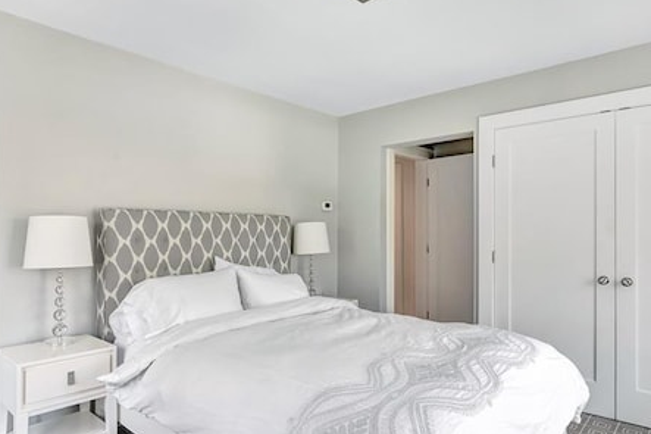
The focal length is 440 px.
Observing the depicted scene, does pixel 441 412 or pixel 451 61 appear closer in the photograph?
pixel 441 412

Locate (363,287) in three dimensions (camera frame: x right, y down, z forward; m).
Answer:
(0.38, 0.73, 4.59)

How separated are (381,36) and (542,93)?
1.45 meters

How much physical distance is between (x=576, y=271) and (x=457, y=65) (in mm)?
1746

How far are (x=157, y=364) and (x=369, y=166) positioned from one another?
119 inches

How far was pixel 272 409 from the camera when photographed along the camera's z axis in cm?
160

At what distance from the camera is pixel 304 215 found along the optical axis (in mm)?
4418

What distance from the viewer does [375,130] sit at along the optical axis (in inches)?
178

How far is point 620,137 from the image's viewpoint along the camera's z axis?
3.17 meters

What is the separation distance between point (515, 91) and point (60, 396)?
371 centimetres

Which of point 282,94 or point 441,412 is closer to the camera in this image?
point 441,412

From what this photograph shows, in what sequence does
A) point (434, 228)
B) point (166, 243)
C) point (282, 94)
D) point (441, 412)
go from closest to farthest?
1. point (441, 412)
2. point (166, 243)
3. point (282, 94)
4. point (434, 228)

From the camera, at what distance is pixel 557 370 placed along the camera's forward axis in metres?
2.13

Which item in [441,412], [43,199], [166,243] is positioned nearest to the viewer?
[441,412]

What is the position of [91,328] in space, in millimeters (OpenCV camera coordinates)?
(-1490, 712, 2731)

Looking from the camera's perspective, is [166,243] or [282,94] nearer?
[166,243]

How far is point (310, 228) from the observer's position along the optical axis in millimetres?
4053

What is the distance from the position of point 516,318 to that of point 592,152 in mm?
1360

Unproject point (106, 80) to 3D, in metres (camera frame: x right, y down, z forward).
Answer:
(-1.45, -0.90, 2.86)

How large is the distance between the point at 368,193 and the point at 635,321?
239 cm

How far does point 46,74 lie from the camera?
2.59 metres

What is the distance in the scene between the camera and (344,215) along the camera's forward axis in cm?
475

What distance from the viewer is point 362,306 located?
15.0ft
